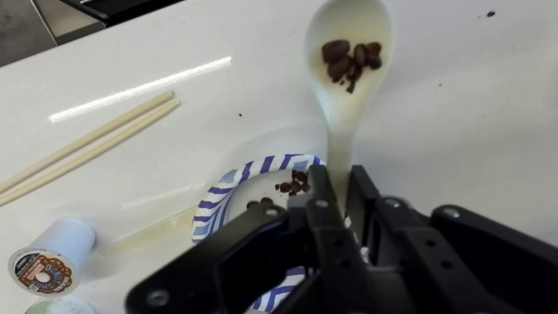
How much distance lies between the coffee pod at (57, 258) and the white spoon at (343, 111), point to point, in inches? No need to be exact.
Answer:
9in.
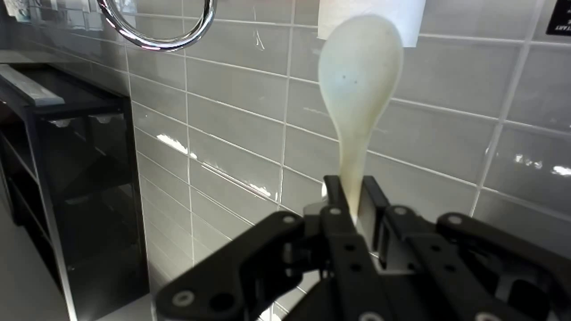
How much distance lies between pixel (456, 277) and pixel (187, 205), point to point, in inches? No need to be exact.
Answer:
47in.
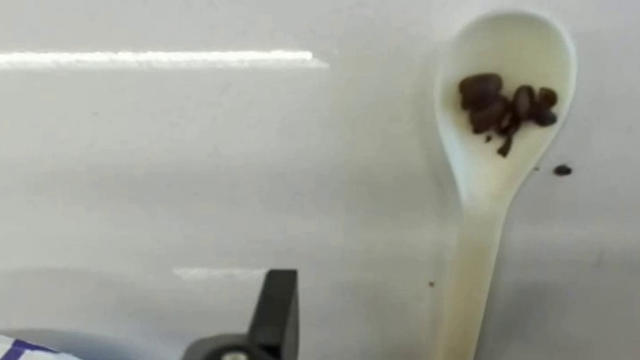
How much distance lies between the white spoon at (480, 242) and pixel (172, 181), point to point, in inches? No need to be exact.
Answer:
4in.
